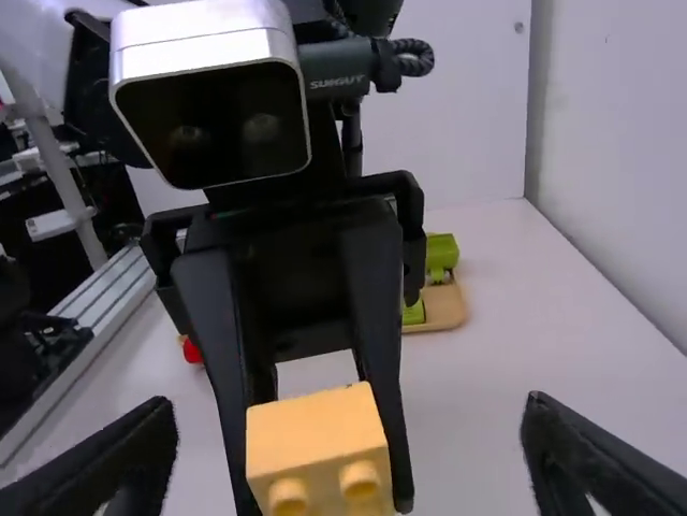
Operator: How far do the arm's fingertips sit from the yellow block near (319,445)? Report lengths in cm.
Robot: 1
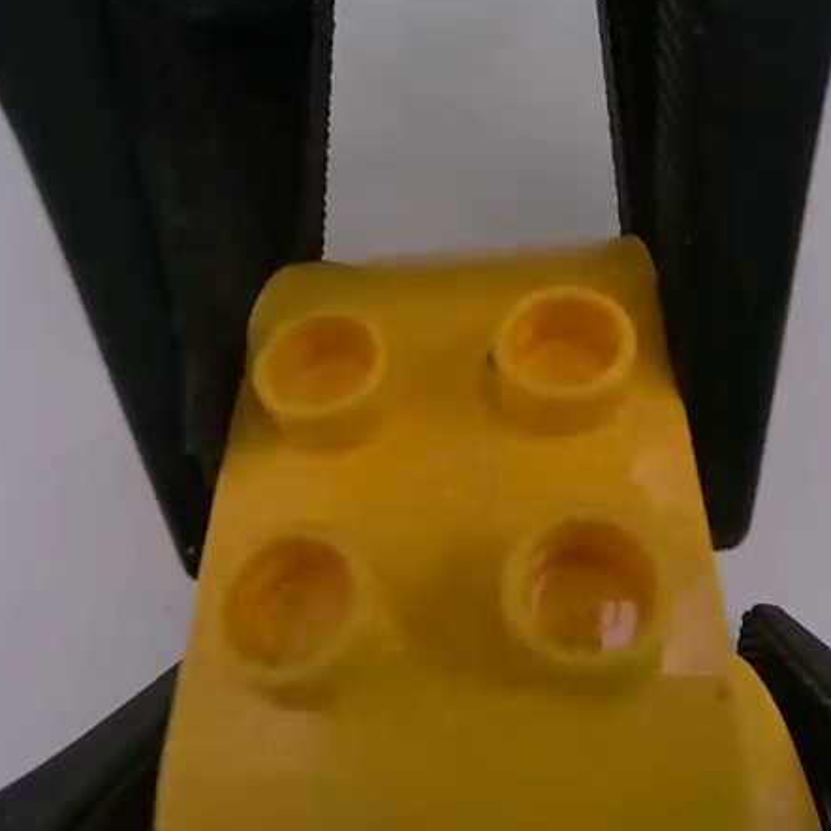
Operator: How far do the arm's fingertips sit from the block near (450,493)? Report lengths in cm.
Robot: 5
